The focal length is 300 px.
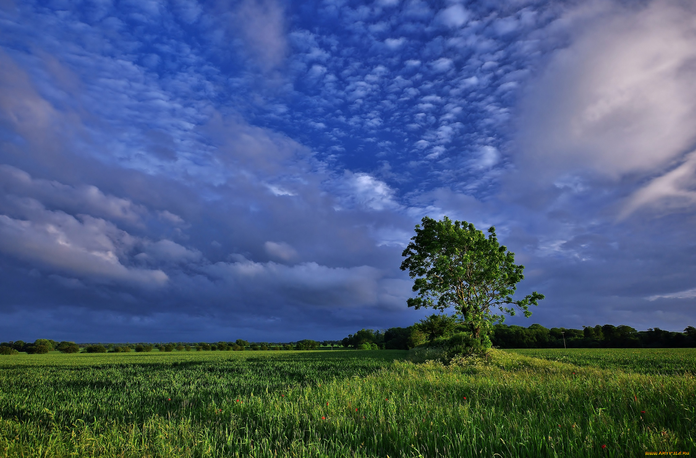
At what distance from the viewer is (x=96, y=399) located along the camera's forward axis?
37.1ft

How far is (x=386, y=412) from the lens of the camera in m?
6.81

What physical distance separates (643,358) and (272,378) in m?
37.3

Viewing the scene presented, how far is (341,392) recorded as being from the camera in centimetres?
945

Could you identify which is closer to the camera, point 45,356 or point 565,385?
point 565,385

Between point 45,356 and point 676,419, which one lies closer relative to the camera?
point 676,419

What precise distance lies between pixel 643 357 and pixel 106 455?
45.5m

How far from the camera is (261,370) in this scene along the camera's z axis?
2248 centimetres

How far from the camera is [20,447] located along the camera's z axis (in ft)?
17.4

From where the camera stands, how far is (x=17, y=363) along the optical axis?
35.4 metres

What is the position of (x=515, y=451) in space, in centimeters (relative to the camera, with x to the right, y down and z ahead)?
(239, 318, 429)

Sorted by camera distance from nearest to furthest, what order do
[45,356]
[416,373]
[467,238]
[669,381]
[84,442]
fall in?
1. [84,442]
2. [669,381]
3. [416,373]
4. [467,238]
5. [45,356]

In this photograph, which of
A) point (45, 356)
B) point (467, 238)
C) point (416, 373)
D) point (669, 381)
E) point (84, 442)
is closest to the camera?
point (84, 442)

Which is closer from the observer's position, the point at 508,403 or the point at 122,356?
the point at 508,403

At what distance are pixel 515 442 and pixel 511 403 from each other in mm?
3756

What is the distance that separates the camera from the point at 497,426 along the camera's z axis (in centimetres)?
511

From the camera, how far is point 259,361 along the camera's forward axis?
33.6 metres

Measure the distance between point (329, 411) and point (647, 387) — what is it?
8582 millimetres

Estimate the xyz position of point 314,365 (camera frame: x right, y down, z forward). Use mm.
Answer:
(-2812, 11491, 25219)

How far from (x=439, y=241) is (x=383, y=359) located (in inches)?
583

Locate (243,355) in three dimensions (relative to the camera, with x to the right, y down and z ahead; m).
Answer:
(-20.03, 24.28, 57.72)

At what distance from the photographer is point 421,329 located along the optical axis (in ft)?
230

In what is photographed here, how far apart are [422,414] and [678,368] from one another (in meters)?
27.2
